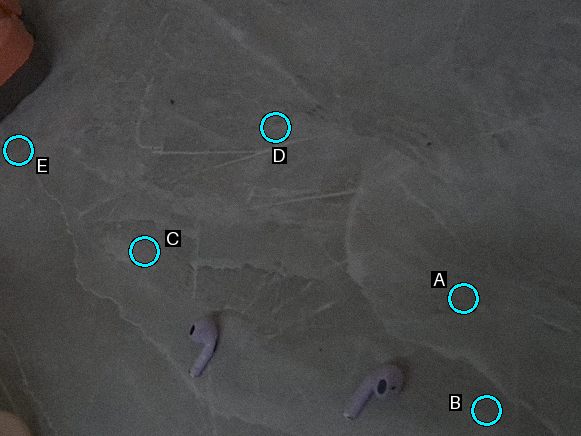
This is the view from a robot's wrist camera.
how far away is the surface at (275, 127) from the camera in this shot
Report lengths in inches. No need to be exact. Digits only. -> 14
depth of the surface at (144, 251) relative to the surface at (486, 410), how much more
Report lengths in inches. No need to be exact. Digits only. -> 4
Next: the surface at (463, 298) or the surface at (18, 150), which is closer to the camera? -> surface at (463, 298)
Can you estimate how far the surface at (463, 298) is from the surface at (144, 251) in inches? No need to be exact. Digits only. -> 8
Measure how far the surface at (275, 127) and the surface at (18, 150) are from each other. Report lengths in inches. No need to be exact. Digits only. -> 10
